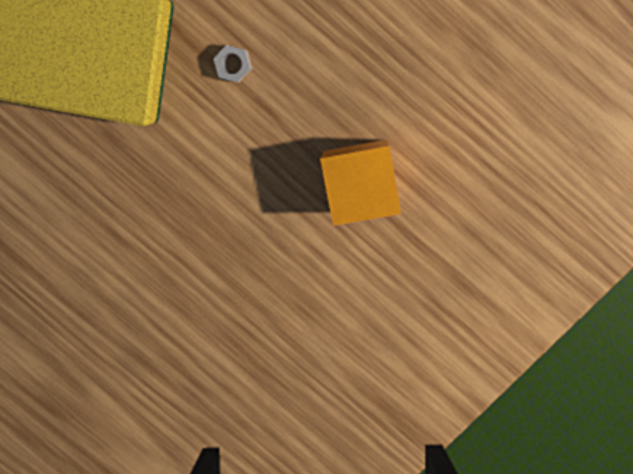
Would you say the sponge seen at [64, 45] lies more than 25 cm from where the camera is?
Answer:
Yes.
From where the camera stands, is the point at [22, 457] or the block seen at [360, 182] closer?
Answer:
The block seen at [360, 182] is closest.
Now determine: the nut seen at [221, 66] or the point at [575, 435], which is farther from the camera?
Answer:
My answer is the point at [575, 435].
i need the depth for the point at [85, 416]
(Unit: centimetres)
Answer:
Depth: 49.5 cm.
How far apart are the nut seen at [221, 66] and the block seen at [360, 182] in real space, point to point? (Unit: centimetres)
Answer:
Just about 10.9 cm.
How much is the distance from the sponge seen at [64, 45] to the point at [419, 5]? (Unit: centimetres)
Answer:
Roughly 20.7 cm.
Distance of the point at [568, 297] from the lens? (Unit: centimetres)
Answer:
I'd say 45.6 cm.
